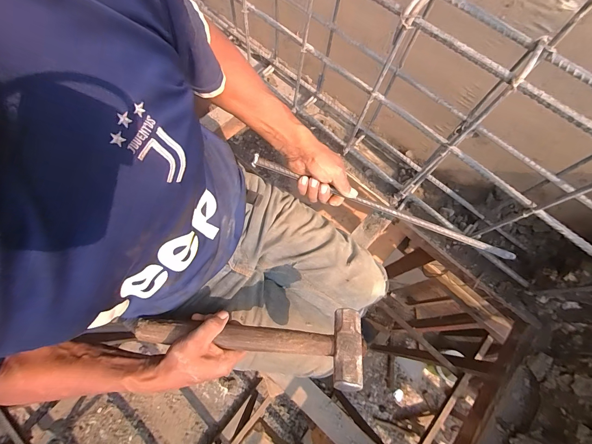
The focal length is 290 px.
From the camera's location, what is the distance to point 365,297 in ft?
1.913

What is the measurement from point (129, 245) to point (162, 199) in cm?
4.9

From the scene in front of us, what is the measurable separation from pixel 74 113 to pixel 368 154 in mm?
651

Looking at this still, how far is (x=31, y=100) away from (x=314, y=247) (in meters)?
0.454

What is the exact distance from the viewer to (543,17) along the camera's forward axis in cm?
41.8

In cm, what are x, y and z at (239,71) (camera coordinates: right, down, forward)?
(-8.1, -21.5, 42.2)

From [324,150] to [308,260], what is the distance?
20.9 centimetres

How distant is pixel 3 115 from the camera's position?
15.3 centimetres

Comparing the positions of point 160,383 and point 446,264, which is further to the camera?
point 446,264

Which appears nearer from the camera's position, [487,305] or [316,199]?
[316,199]

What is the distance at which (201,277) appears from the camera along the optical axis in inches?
16.53

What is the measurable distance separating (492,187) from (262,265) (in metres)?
0.519

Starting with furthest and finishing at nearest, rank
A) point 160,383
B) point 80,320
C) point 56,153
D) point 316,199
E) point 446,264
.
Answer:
1. point 446,264
2. point 316,199
3. point 160,383
4. point 80,320
5. point 56,153

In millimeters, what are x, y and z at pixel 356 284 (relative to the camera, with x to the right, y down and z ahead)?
(116, 120, 564)

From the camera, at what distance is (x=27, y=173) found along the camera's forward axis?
6.61 inches

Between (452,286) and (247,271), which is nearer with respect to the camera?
(247,271)

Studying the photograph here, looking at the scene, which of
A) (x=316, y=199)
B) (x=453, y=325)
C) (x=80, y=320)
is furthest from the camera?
(x=453, y=325)

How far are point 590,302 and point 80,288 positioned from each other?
0.749 metres

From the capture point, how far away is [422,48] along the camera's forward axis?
53.6cm

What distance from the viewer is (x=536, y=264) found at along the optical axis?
2.030ft

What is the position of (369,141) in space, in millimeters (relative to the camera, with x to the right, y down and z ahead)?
(187, -205, 747)

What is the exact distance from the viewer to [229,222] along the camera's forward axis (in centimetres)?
44.0

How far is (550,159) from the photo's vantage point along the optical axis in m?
0.531
